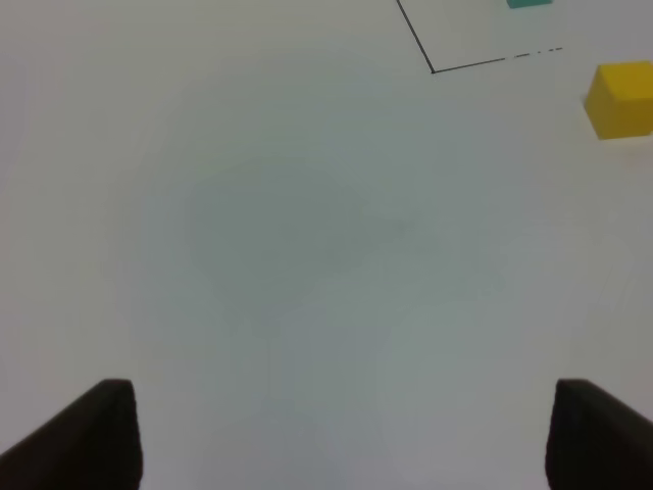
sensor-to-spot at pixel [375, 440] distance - 33.7 centimetres
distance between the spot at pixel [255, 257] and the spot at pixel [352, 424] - 13.3 centimetres
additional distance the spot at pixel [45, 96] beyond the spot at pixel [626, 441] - 43.0 centimetres
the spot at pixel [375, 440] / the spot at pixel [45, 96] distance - 40.2 centimetres
